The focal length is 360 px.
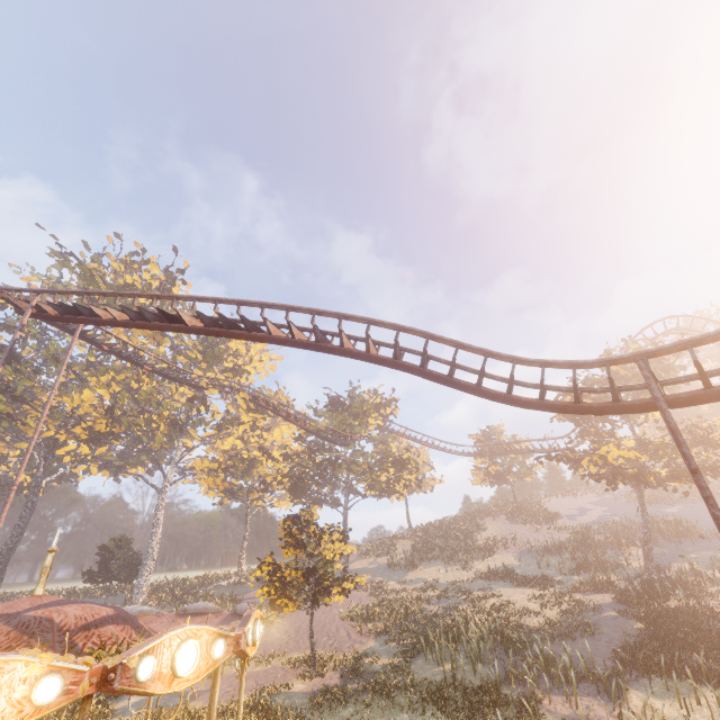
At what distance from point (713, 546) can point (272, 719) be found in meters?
34.2

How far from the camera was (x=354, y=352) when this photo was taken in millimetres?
11945

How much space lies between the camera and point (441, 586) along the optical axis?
99.2 ft

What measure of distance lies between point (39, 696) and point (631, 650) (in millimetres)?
21354

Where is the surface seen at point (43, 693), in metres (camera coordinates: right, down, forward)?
(-3.15, 3.32, 3.58)

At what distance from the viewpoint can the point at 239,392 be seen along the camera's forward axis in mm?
37938

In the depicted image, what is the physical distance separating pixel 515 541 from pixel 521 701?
1147 inches

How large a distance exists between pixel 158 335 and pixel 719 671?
47.4m

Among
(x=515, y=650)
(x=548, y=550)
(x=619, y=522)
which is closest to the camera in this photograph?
(x=515, y=650)

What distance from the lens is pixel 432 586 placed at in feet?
97.0

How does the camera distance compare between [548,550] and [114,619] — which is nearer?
[114,619]

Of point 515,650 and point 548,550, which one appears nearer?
point 515,650

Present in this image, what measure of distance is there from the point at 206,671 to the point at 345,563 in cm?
3404

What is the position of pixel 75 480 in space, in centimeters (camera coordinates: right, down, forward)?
(-3667, 1561, 4647)

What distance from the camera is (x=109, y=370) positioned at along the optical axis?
38.8 metres

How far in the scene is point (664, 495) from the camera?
45.7 meters

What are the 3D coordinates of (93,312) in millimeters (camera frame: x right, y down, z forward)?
(-11577, -2080, 15664)

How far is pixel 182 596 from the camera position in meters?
37.1

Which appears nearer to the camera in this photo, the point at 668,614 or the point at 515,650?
the point at 515,650

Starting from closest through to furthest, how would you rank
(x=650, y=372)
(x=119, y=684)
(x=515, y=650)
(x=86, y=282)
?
(x=119, y=684) → (x=650, y=372) → (x=515, y=650) → (x=86, y=282)

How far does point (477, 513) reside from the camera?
50.8 metres

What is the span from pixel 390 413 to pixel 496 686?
96.0 feet

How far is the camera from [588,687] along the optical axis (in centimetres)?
1357
